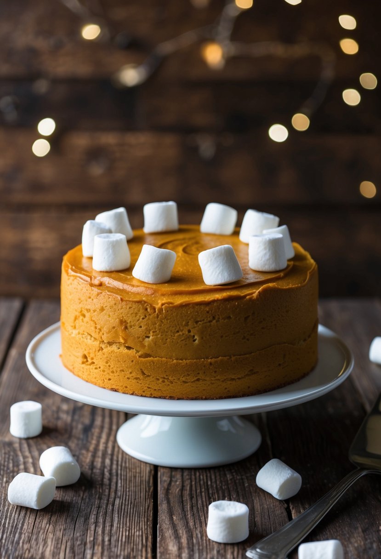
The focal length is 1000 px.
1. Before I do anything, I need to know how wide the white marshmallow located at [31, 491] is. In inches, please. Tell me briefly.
Approximately 0.9 in.
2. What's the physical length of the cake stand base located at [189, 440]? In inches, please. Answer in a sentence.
I make the cake stand base located at [189, 440] about 4.3 in.
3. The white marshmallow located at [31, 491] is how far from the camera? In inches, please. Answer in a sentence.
The white marshmallow located at [31, 491] sits about 26.5 in away.
